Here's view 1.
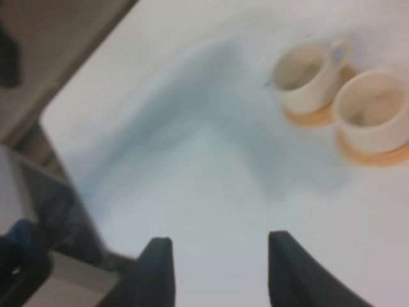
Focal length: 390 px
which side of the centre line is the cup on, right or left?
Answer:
right
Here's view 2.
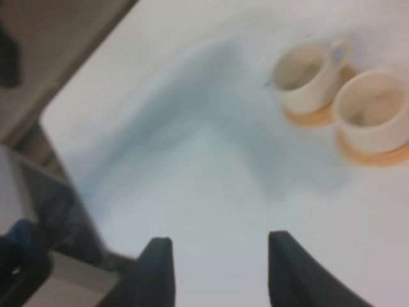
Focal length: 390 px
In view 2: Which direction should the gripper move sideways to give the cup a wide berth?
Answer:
left
